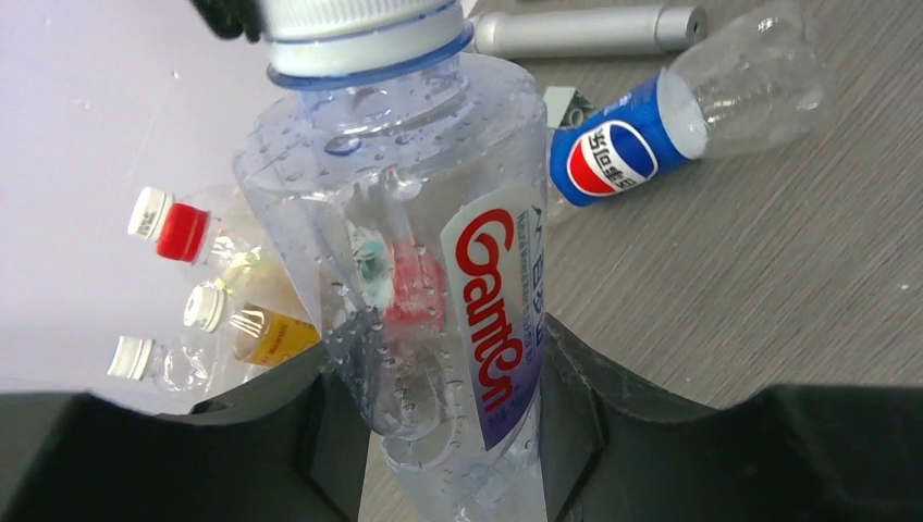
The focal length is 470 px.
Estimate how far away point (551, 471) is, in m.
0.105
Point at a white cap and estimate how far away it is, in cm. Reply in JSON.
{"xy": [155, 200], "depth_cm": 35.3}
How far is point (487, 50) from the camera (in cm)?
43.2
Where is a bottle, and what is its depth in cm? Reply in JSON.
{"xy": [408, 171], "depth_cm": 6.4}
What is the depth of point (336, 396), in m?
0.090
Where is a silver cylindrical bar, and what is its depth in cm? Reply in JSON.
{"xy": [610, 32], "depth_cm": 32.9}
